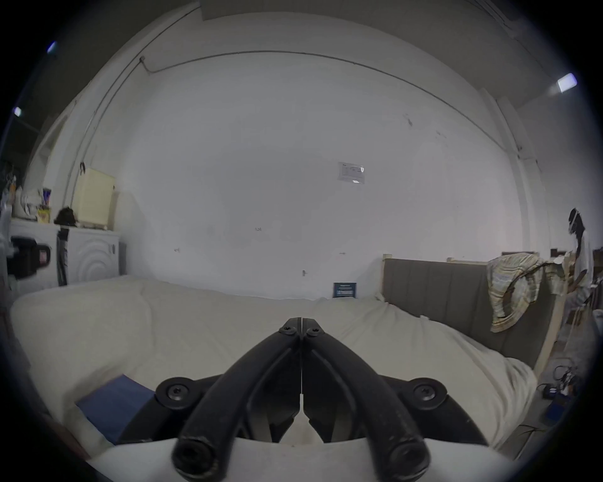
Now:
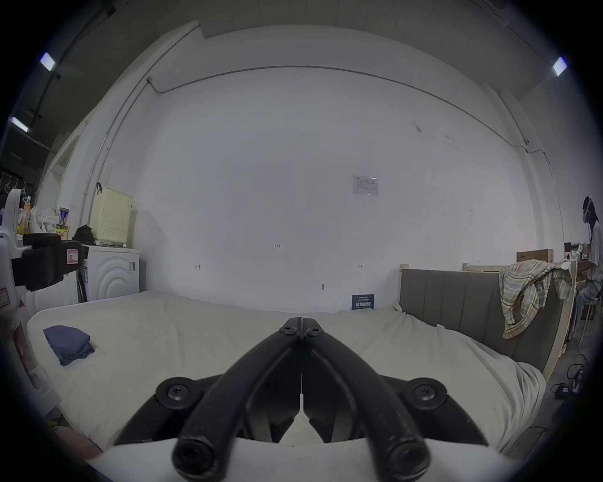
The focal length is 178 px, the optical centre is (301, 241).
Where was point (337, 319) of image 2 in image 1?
[318, 307]
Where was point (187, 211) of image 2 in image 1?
[168, 192]
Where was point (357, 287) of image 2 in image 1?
[339, 275]
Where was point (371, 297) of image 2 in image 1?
[353, 285]
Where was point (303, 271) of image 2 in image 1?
[284, 257]
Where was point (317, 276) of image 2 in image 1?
[299, 262]
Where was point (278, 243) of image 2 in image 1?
[259, 227]
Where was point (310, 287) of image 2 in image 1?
[291, 273]
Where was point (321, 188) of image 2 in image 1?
[306, 173]
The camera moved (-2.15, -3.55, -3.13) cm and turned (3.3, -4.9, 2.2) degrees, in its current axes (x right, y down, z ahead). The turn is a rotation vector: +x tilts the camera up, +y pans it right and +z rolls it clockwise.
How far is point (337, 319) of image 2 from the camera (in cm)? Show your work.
In image 1: (318, 307)
Lens distortion: too large to triangulate
Depth ≈ 99.2 cm
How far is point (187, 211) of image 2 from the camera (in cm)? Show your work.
In image 1: (168, 192)
Lens distortion: too large to triangulate
Depth ≈ 131.0 cm
